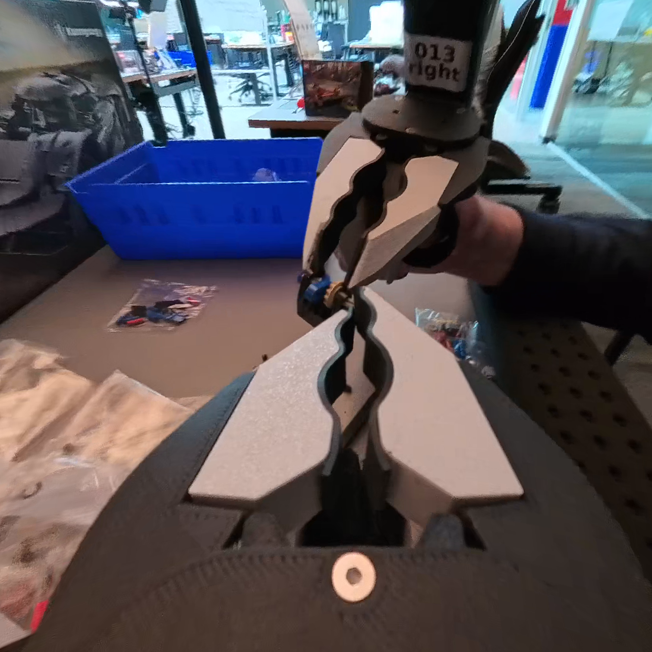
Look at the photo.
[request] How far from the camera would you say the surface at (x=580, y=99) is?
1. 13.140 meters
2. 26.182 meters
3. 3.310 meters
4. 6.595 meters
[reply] 3
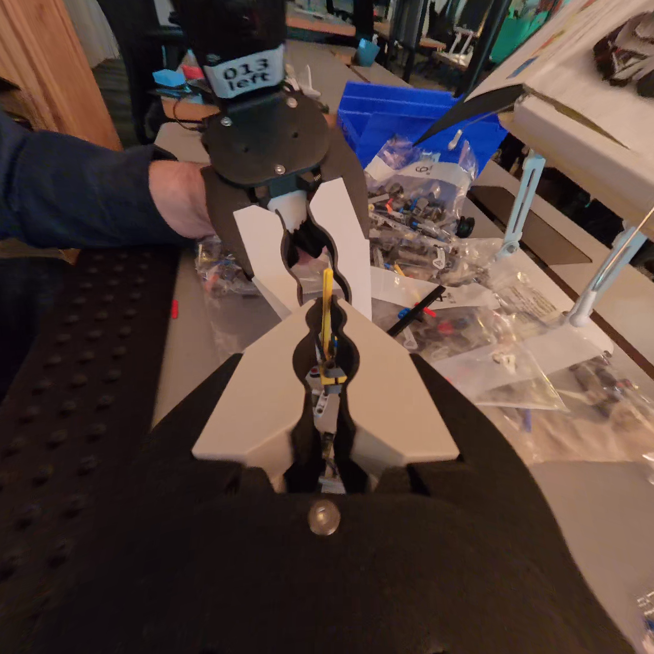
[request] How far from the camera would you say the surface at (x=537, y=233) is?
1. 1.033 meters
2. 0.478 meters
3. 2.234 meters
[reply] 2
